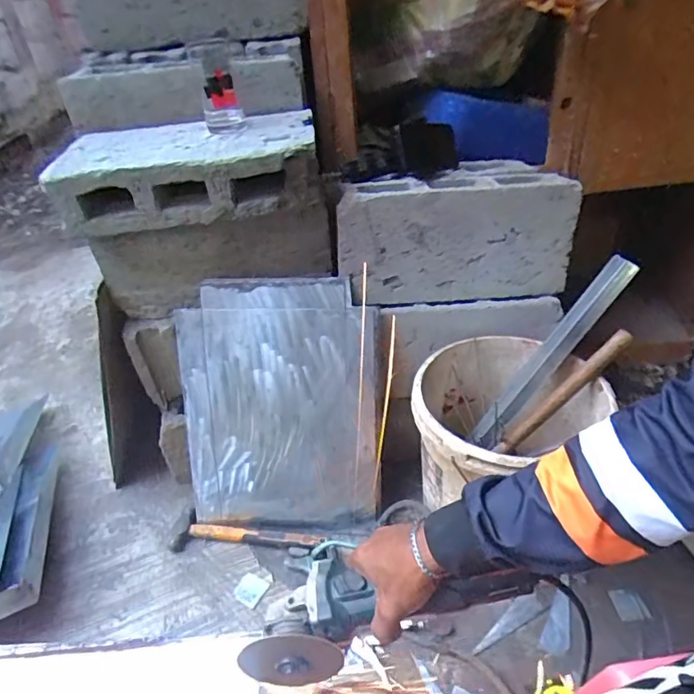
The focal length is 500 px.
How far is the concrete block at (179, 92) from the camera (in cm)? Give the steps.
Edges: (60, 95), (302, 76)
Actual size across the view ≈ 41.3 cm
Apparent size = √((302 − 60)² + (95 − 76)²) = 243 px
Depth = focal length × actual size ÷ apparent size = 500 × 41.3 ÷ 243 = 85.0 cm
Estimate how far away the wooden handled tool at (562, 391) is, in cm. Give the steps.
Edges: (499, 453), (629, 333)
Actual size across the view ≈ 27.6 cm
Apparent size = √((629 − 499)² + (453 − 333)²) = 177 px
Depth = focal length × actual size ÷ apparent size = 500 × 27.6 ÷ 177 = 78.0 cm
